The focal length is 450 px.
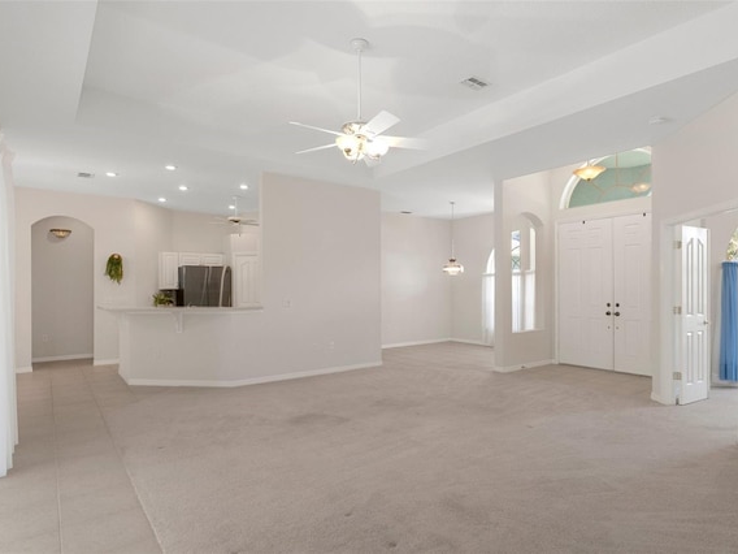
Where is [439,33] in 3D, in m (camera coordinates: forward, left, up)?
(3.62, -0.58, 1.97)

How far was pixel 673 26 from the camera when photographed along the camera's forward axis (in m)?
3.52

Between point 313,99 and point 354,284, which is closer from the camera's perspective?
point 313,99

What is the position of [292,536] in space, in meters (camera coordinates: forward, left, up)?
(2.56, 0.43, -1.47)

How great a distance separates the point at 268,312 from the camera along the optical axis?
682 centimetres

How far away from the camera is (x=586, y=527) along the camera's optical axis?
8.39 ft

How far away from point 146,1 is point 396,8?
177 centimetres

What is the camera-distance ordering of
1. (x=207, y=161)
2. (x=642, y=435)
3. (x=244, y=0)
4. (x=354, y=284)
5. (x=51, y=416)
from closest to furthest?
(x=244, y=0), (x=642, y=435), (x=51, y=416), (x=207, y=161), (x=354, y=284)

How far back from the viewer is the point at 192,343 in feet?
21.5

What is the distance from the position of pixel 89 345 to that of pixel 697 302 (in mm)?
10769

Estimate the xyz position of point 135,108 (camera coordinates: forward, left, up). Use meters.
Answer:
(4.99, 2.53, 1.83)

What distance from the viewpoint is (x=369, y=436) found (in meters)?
4.21

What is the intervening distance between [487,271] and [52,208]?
8822 millimetres

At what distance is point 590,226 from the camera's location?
7421mm

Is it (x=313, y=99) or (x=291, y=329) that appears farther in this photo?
(x=291, y=329)

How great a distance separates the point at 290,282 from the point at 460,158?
3.15 meters

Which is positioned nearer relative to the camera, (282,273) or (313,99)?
(313,99)

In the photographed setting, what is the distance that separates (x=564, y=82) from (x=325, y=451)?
4124 millimetres

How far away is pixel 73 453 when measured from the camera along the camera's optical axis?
395 centimetres

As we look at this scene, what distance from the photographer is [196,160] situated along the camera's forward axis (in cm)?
625

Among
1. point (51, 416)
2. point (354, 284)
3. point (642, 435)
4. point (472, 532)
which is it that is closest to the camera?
point (472, 532)

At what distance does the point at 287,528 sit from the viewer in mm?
2647

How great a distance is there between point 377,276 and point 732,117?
5306 millimetres
